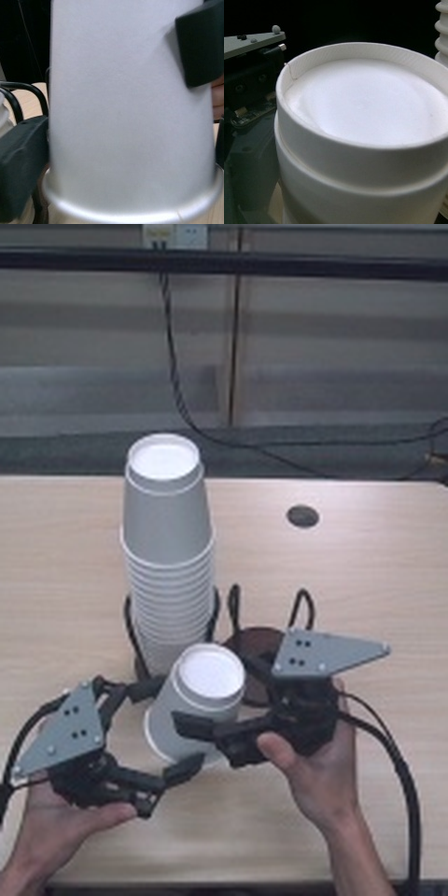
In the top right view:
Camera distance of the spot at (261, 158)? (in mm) I'd say 70 millimeters.
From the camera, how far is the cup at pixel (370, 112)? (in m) 0.071 meters.
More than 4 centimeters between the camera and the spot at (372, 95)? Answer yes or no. Yes
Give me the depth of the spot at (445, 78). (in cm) Somewhere near 7.9 centimeters.
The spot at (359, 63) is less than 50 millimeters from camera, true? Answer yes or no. No
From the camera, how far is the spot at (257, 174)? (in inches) Depth: 2.8 inches.
